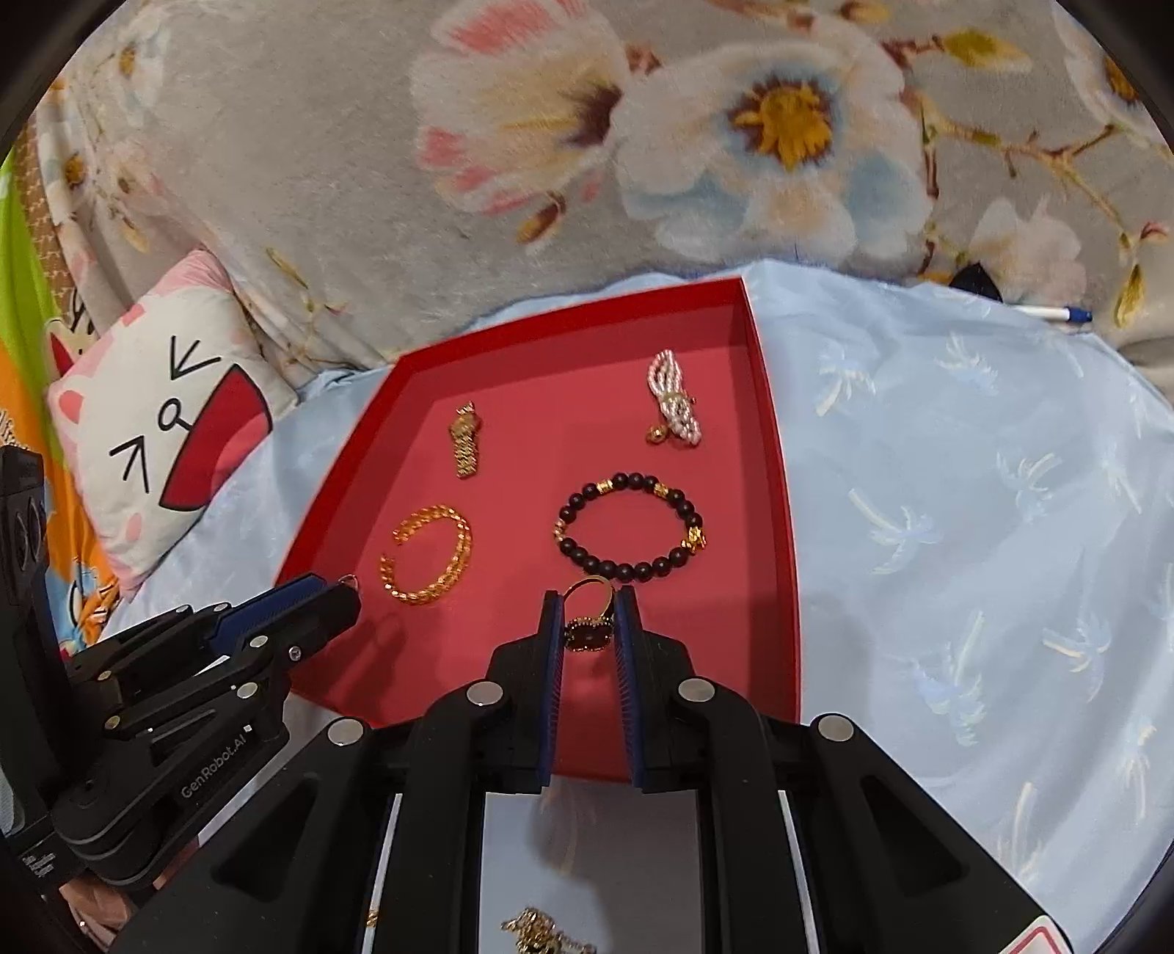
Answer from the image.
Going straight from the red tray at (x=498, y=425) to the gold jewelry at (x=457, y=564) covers 10cm.
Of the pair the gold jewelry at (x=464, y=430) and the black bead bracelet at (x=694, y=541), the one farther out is the gold jewelry.
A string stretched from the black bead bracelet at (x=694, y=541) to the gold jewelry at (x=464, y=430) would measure 17cm.
